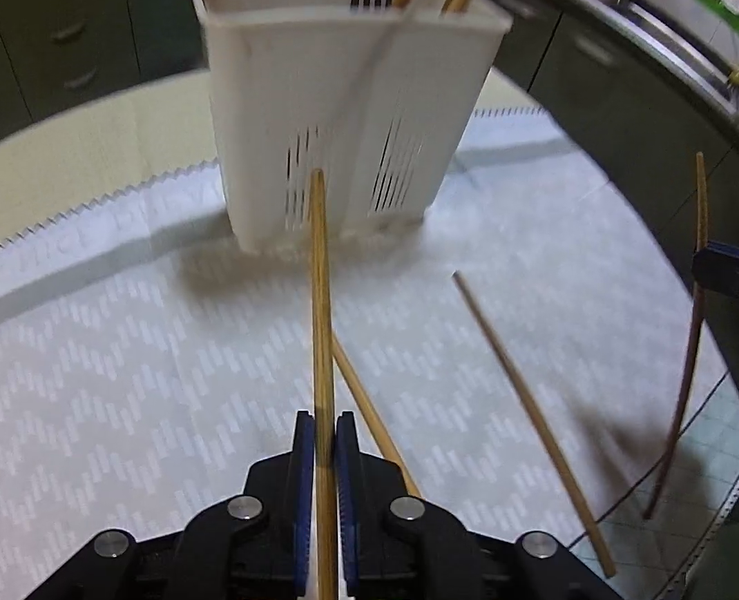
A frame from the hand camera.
The distance between the camera and pixel (177, 421) comes out to 8.0 inches.
Seen from the camera, pixel (431, 536) lies at a depth of 2.8 inches.
The camera sees pixel (189, 513) at a depth of 7.1 inches.
Going straight from pixel (177, 421) to pixel (106, 124) covers 11.3 inches.
The photo places pixel (142, 192) at a depth of 10.9 inches.
The camera is separated from pixel (286, 592) by 2.5 inches.
Pixel (150, 182) sits 11.1 inches from the camera.
From the viewpoint of this photo, pixel (106, 124) is 12.3 inches away.
